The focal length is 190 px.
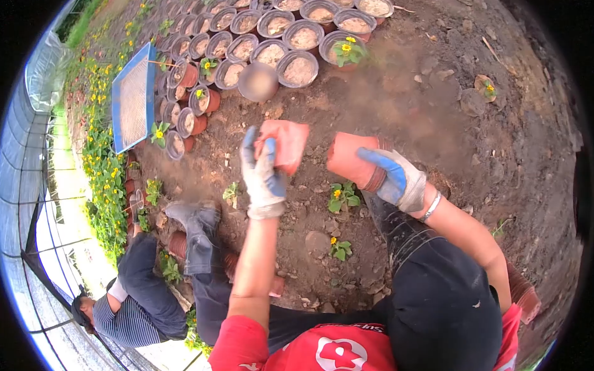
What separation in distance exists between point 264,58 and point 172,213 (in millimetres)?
597

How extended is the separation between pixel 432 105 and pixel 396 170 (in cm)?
29.0

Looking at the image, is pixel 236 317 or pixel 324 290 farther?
pixel 324 290

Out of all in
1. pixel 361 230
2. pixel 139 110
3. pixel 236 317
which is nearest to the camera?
pixel 236 317

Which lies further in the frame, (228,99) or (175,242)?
(175,242)

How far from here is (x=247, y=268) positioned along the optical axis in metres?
0.321

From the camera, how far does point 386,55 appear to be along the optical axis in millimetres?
370

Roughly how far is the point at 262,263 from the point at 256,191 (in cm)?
13.4

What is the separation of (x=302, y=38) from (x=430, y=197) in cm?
45.8

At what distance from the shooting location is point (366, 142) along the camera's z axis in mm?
300

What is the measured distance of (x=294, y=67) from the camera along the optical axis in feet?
1.374

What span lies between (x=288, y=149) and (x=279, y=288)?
1.574ft

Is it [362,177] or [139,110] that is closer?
[362,177]

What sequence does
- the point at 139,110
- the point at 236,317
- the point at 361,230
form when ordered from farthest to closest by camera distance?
1. the point at 139,110
2. the point at 361,230
3. the point at 236,317

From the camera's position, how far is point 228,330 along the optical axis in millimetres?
224

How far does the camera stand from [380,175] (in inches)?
11.49

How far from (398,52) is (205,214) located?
0.742m

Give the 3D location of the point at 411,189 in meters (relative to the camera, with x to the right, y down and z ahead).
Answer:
(0.172, 0.004, 0.256)

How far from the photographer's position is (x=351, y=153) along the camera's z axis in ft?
0.977

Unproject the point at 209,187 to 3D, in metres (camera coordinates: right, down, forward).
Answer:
(-0.305, 0.006, 0.631)

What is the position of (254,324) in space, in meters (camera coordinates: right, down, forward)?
(-0.068, 0.224, 0.247)

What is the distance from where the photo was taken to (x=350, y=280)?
531 mm

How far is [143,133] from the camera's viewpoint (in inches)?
23.57
